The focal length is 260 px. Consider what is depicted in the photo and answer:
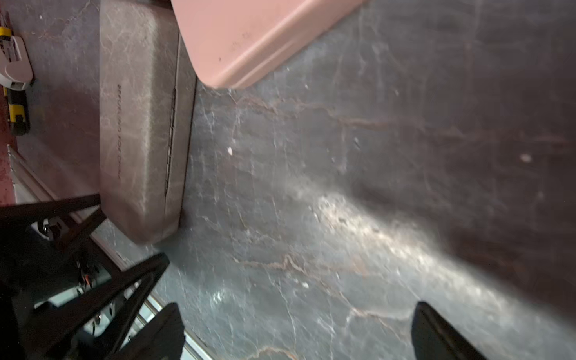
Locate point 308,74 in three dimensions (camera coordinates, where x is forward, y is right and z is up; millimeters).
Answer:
(139, 11, 53)

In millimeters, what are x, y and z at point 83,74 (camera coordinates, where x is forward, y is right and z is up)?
(286, -219, 106)

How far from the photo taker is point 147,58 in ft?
0.521

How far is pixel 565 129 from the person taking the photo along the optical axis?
0.089m

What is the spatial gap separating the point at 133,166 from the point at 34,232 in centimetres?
10.6

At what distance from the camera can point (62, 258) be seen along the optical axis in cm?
23.4

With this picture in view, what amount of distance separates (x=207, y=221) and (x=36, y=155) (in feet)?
1.300

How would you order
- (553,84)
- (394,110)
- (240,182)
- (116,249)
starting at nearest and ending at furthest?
(553,84) → (394,110) → (240,182) → (116,249)

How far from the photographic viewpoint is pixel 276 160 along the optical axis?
0.162 m

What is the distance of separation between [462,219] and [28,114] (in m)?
0.563

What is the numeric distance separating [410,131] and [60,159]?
440 millimetres

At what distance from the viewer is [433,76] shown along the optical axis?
0.108 m

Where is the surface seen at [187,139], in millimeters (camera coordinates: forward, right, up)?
(203, -76, 29)

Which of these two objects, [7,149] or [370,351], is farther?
[7,149]

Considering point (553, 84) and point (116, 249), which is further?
point (116, 249)

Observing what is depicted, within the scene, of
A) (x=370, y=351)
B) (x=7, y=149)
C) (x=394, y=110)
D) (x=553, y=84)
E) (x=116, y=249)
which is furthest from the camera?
(x=7, y=149)

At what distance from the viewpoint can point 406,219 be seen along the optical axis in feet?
0.412

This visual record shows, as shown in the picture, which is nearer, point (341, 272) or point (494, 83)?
point (494, 83)

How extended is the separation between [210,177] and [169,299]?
0.142 metres

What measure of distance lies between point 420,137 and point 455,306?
74 millimetres

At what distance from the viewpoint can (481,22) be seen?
0.314 feet

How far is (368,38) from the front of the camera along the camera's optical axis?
0.119 meters

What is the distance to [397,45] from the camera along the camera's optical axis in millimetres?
113
